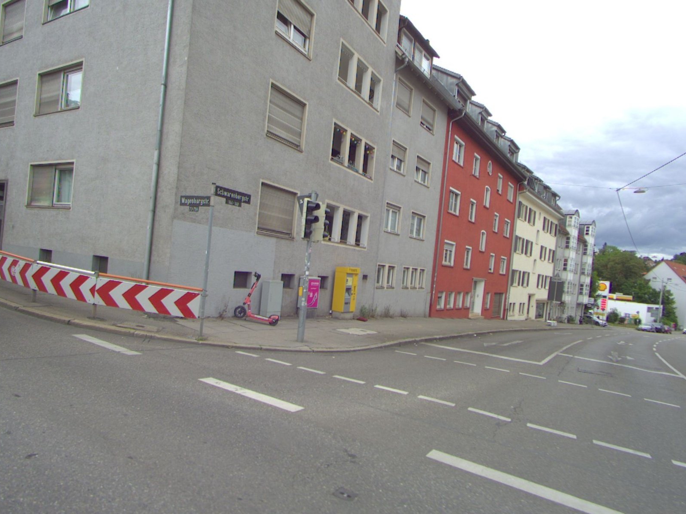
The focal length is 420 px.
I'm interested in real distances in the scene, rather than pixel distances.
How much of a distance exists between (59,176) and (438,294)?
1925 cm

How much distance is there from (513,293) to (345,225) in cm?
2803

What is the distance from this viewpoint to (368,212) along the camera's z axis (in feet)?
56.8

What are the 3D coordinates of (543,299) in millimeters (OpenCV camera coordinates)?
(22119, 4595, 48272)

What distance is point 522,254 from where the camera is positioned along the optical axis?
40596 millimetres

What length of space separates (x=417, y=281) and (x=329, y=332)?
36.6ft

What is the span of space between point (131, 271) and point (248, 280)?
3040 mm

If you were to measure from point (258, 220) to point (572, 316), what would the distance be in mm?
57177

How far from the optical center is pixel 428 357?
34.5 feet

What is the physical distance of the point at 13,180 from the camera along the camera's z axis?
1298 cm

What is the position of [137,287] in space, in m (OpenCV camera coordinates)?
(-3.96, 0.56, 7.94)

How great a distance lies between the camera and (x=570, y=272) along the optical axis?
179ft

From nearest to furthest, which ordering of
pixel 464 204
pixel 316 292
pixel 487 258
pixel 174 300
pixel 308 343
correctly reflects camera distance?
pixel 174 300 → pixel 308 343 → pixel 316 292 → pixel 464 204 → pixel 487 258

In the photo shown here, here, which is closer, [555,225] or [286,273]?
[286,273]

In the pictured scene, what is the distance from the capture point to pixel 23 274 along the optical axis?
8.39 metres

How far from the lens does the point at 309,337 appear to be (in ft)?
34.3

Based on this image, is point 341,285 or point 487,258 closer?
point 341,285

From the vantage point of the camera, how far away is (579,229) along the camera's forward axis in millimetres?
61827

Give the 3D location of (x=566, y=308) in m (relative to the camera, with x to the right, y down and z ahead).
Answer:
(28.85, 6.41, 56.56)

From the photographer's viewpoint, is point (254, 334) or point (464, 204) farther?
point (464, 204)

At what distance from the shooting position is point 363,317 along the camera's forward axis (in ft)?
57.0

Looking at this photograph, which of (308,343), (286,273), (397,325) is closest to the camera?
(308,343)

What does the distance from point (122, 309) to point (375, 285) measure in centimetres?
1206
